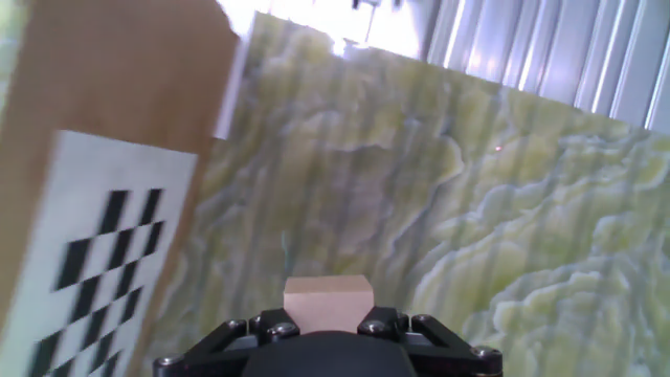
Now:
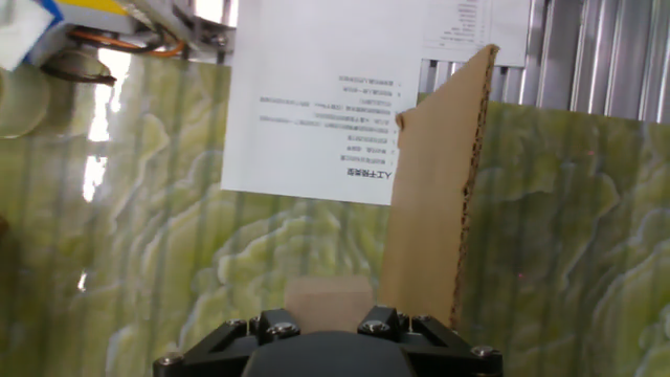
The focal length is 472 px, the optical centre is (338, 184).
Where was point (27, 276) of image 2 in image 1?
out of view
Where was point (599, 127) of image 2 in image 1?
[452, 84]
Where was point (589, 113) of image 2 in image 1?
[445, 67]
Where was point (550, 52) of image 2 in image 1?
out of view
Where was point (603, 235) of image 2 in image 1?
[440, 204]
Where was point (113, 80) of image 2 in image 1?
out of view
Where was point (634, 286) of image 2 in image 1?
[466, 266]
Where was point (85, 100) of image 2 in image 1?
out of view
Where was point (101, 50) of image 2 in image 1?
out of view
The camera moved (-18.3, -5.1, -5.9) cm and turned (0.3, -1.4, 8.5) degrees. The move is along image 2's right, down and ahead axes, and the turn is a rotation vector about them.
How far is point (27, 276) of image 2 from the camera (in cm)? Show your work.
In image 1: out of view, so can't triangulate
Estimated depth ≈ 53.0 cm
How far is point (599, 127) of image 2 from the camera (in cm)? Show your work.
In image 1: (452, 84)
Lens distortion: small
Corrected for the turn = (452, 84) rotated by (-0.3, 1.4, -8.5) degrees = (448, 69)
Disparity in x = 448 - 599 = -151 px
Pixels from centre = 448 - 338 = 110 px
Depth = (focal length * move right - pixels from centre * move ahead) / disparity = (472 * (-18.3) - 110 * (-5.9)) / (-151) = (-8637.6 - (-649)) / (-151) = -7988.6 / (-151) = 52.9 cm
